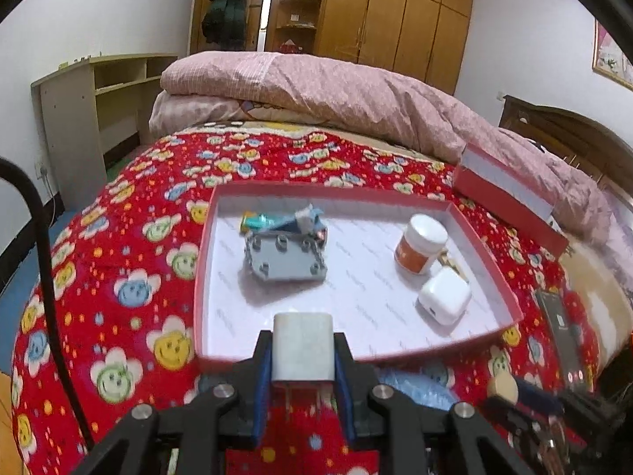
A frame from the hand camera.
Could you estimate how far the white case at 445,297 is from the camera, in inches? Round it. 8
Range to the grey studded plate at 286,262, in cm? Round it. 21
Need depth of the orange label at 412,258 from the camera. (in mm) 233
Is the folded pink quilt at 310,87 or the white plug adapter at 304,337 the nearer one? white plug adapter
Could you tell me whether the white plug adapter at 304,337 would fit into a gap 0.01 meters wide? no
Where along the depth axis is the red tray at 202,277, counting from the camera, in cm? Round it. 18
